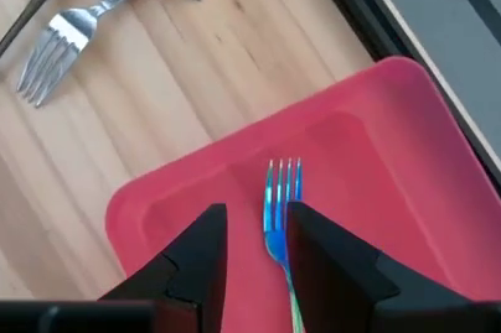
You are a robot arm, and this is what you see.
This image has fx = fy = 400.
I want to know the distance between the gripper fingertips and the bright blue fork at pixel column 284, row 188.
Close to 155 mm.
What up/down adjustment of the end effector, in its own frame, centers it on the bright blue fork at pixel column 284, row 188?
Move the gripper 61 mm down.
